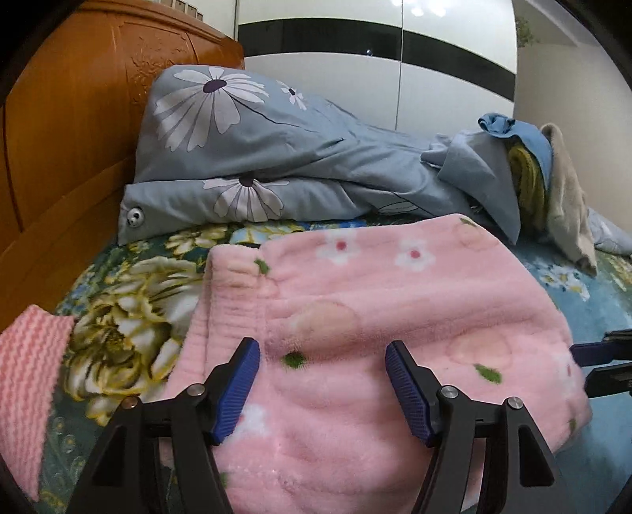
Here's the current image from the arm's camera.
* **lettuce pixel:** No lettuce in view
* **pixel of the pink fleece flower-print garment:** 375,336
